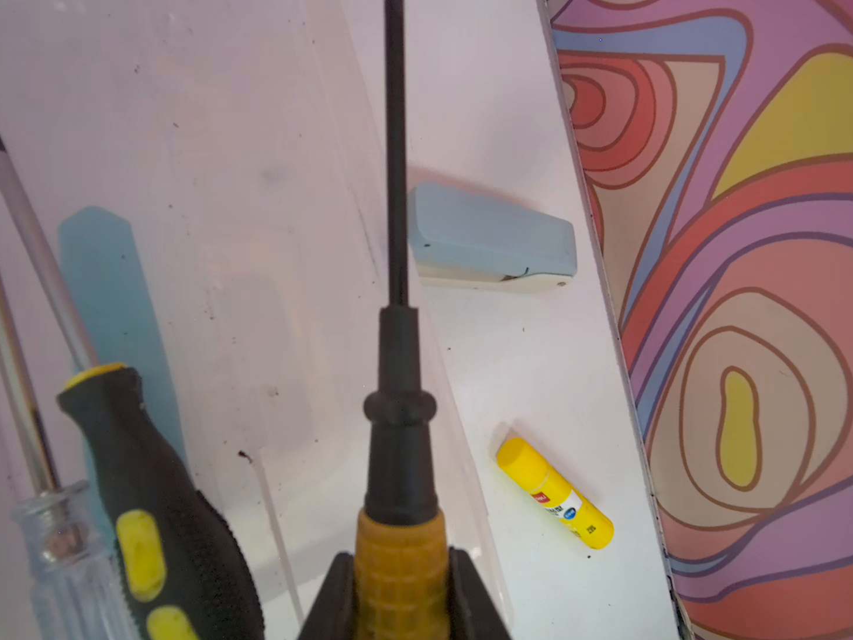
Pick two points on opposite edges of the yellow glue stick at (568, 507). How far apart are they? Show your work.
True span ≈ 10.2 cm
Edge pixels: (502, 445), (608, 544)
Span in pixels = √((608 - 502)² + (544 - 445)²) = 145 px
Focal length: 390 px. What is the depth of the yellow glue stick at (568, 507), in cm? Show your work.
Depth = focal length · true span / span in pixels = 390 · 10.2 / 145 = 27.4 cm
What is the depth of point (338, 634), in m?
0.068
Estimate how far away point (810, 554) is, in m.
0.291
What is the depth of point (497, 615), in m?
0.071
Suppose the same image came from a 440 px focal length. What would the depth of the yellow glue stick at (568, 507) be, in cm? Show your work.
Depth = focal length · true span / span in pixels = 440 · 10.2 / 145 = 31.0 cm
